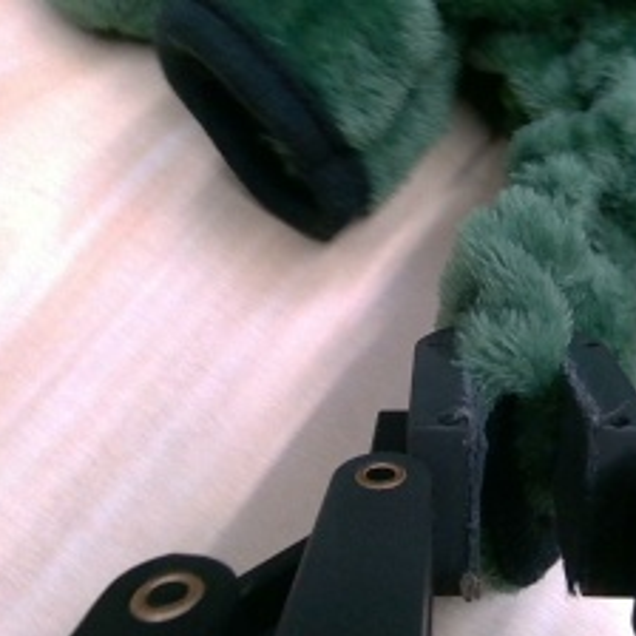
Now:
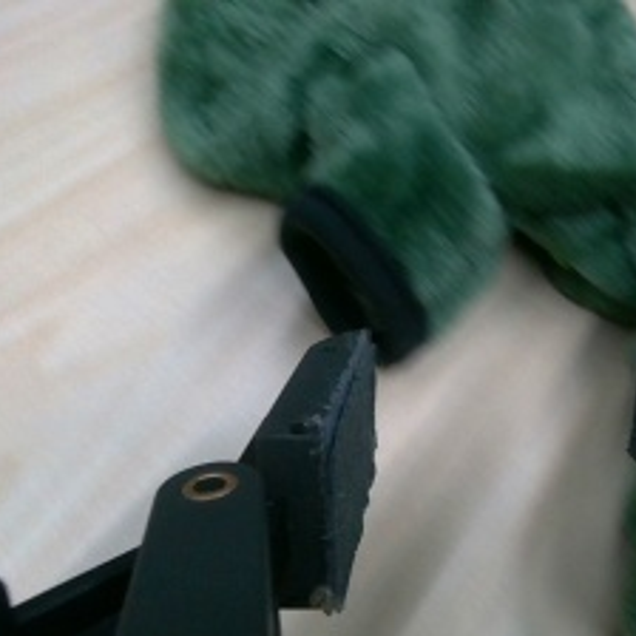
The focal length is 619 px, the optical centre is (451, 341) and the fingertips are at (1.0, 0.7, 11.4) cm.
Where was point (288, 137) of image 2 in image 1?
out of view
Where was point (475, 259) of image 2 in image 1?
[413, 84]
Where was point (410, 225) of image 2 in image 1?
[322, 35]
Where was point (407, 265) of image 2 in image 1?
[324, 89]
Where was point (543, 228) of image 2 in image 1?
[488, 50]
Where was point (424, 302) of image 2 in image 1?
[355, 142]
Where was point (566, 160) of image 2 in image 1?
out of view
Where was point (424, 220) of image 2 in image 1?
[340, 27]
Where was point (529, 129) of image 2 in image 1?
out of view
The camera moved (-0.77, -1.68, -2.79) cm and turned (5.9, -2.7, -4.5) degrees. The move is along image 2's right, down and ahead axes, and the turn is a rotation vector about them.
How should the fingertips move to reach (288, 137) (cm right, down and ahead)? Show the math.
Same point in image 1: out of view, so can't triangulate
Depth ≈ 16.8 cm
Right of the camera = (x - centre x) · depth / focal length = (288 - 451) · 16.8 / 619 = -4.4 cm
Down from the camera = (y - centre y) · depth / focal length = (137 - 341) · 16.8 / 619 = -5.5 cm
From the fingertips = (right, down, depth) - fingertips = (-4.4, -5.5, 16.8) - (1.0, 0.7, 11.4) = (-5.4, -6.2, 5.4) cm
Between the fingers? no
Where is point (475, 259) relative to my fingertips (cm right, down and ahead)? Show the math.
Same point in image 1: (413, 84)
Lens distortion: small
Without the rotation = (413, 84) rotated by (-5.9, 2.7, 4.5) degrees = (460, 155)
Shift in y = 155 - 259 = -104 px
Pixels from centre = 155 - 341 = -186 px
Depth = (focal length · move down - pixels from centre · move ahead) / shift = (619 · (-1.68) - (-186) · (-2.79)) / (-104) = (-1039.92 - 518.94) / (-104) = -1558.86 / (-104) = 15.0 cm
Right of the camera = (x - centre x) · depth / focal length = (475 - 451) · 15.0 / 619 = 0.6 cm
Down from the camera = (y - centre y) · depth / focal length = (259 - 341) · 15.0 / 619 = -2.0 cm
From the fingertips = (right, down, depth) - fingertips = (0.6, -2.0, 15.0) - (1.0, 0.7, 11.4) = (-0.4, -2.7, 3.6) cm
Between the fingers? no
